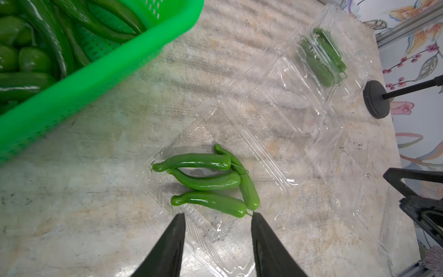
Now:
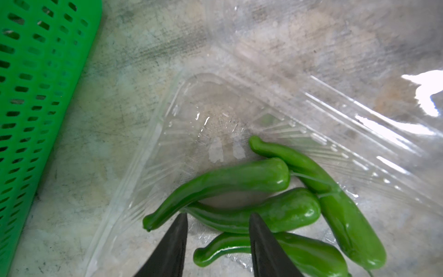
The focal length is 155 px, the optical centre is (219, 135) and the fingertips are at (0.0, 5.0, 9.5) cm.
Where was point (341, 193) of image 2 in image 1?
[249, 176]
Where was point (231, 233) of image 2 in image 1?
[195, 189]
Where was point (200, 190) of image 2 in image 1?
[186, 160]
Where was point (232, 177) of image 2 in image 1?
[205, 157]
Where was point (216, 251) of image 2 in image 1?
[184, 198]
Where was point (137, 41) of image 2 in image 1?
[171, 74]
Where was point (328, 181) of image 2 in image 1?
[245, 169]
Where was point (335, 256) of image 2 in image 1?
[242, 203]
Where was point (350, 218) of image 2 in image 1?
[250, 186]
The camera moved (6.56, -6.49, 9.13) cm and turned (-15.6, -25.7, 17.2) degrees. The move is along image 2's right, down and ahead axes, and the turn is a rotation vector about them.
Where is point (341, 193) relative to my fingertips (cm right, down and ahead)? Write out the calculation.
Match in image 1: (249, 176)
Lens distortion: small
With the camera's turn undone = (249, 176) rotated by (15.6, 25.7, -17.2) degrees = (339, 112)
Shift in y = 112 - 193 = -81 px
Pixels from centre = 112 - 135 = -23 px
Depth = (focal length * move down - pixels from centre * move ahead) / shift = (155 * (-6.49) - (-23) * 9.13) / (-81) = (-1005.95 - (-209.99)) / (-81) = -795.96 / (-81) = 9.8 cm
Right of the camera: about 7.7 cm
Down from the camera: about 3.5 cm
Offset = (right, down, depth) - fingertips = (7.7, 3.5, 9.8) - (0.0, 5.0, 9.5) = (7.7, -1.5, 0.3) cm
Between the fingers? no
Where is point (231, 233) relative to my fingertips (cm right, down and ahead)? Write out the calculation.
Match in image 1: (195, 189)
Lens distortion: small
With the camera's turn undone = (195, 189) rotated by (15.6, 25.7, -17.2) degrees = (276, 140)
Shift in y = 140 - 233 = -93 px
Pixels from centre = 140 - 135 = 5 px
Depth = (focal length * move down - pixels from centre * move ahead) / shift = (155 * (-6.49) - 5 * 9.13) / (-93) = (-1005.95 - 45.65) / (-93) = -1051.6 / (-93) = 11.3 cm
Right of the camera: about 0.9 cm
Down from the camera: about 6.7 cm
Offset = (right, down, depth) - fingertips = (0.9, 6.7, 11.3) - (0.0, 5.0, 9.5) = (0.9, 1.7, 1.8) cm
Between the fingers? no
